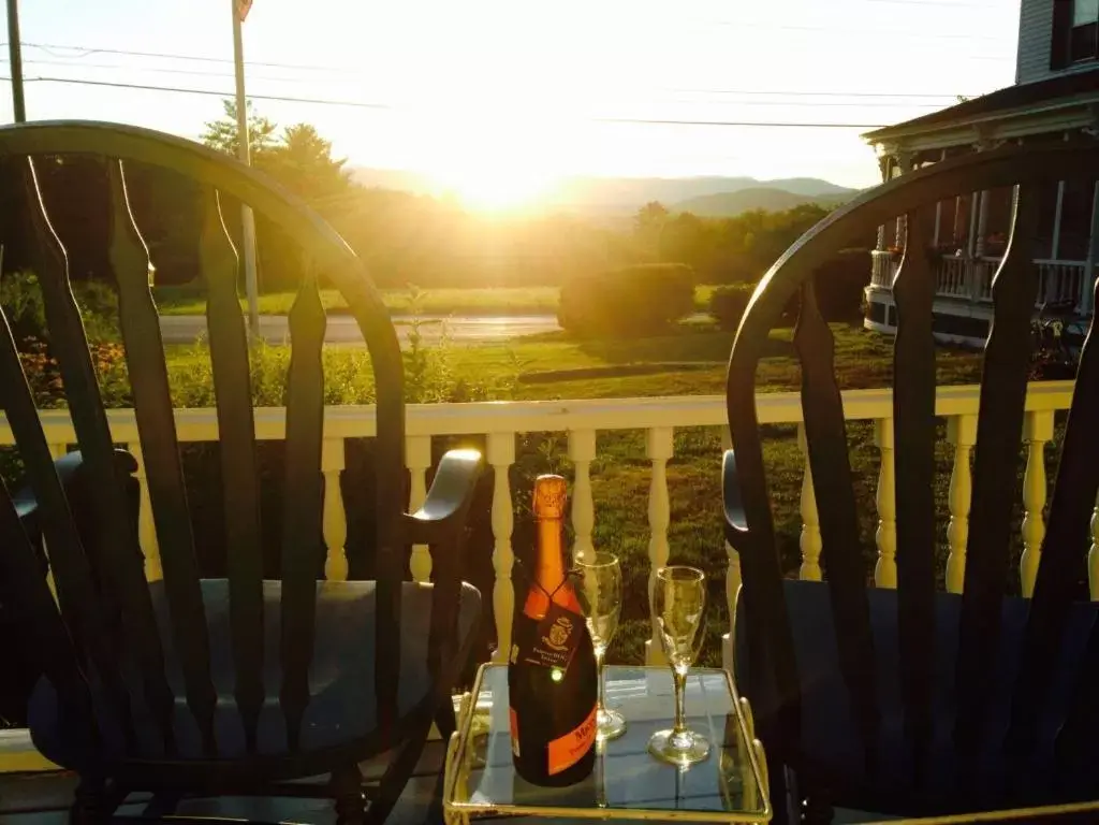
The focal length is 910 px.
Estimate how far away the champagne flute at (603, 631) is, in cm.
129.4
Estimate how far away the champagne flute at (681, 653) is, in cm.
127.3
